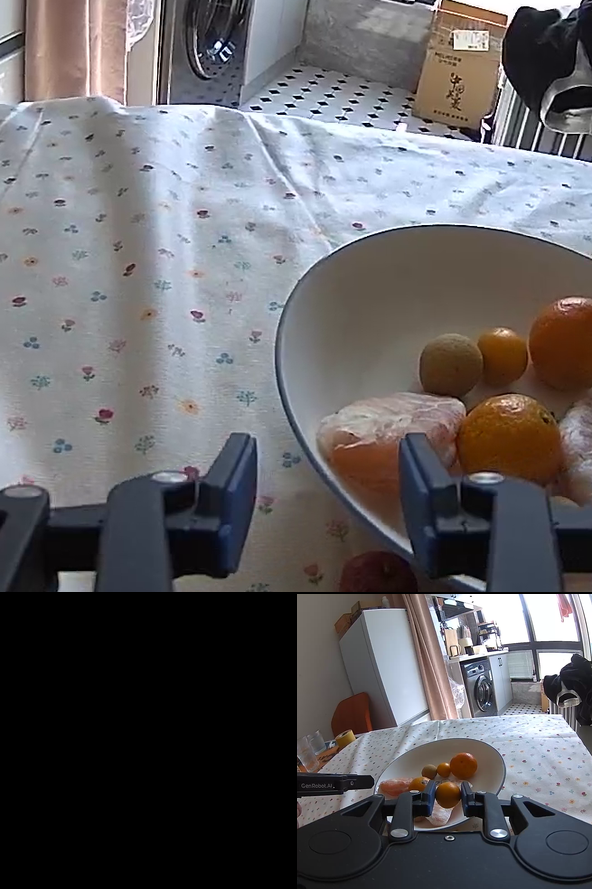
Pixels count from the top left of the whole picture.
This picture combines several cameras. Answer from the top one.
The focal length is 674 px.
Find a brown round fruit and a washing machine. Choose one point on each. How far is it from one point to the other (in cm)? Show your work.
Brown round fruit: at (448, 364), depth: about 26.6 cm
Washing machine: at (216, 3), depth: about 172.6 cm
Offset across the image: about 89.8 cm
Depth offset = 172.6 - 26.6 = 146.0 cm
Distance = sqrt(offset across the image^2 + depth offset^2) = sqrt(89.8^2 + 146.0^2) = 171.4 cm
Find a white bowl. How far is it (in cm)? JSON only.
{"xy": [392, 274], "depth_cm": 29.7}
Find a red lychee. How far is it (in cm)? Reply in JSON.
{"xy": [379, 587], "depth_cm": 18.7}
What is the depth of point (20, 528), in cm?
7.9
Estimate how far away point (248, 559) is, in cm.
20.5
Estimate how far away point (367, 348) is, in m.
0.28
